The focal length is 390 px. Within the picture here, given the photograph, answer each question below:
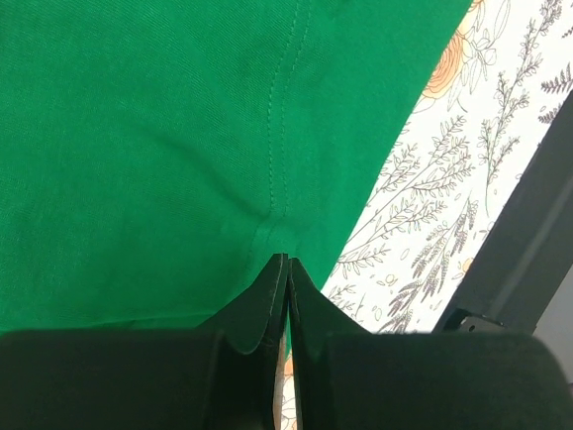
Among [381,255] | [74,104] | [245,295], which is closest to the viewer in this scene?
[245,295]

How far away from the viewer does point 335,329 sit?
7.9cm

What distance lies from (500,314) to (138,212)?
277 millimetres

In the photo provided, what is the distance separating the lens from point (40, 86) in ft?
0.382

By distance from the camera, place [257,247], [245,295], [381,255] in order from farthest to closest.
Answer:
[381,255], [257,247], [245,295]

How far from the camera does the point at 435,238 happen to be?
0.232 meters

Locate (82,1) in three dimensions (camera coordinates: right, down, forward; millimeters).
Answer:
(-60, -63, 113)

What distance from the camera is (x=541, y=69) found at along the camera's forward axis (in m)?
0.226

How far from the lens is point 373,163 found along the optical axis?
0.607ft

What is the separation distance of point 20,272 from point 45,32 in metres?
0.076

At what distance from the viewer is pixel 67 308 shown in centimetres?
13.9

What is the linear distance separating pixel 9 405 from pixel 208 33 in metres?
0.129

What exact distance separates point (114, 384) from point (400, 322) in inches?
9.26

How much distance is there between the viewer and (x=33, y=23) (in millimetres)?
110

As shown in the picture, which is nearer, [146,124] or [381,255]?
[146,124]

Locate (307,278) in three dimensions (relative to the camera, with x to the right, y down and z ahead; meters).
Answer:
(0.006, 0.019, 0.115)

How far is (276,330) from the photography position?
7.8cm

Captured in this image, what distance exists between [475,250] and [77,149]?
235mm

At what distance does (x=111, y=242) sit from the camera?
140 mm

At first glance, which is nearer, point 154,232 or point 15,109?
point 15,109

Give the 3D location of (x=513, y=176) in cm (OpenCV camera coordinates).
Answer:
(14.6, -2.4, 24.6)

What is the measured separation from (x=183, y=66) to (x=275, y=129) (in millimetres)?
43

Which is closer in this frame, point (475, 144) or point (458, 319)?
point (475, 144)
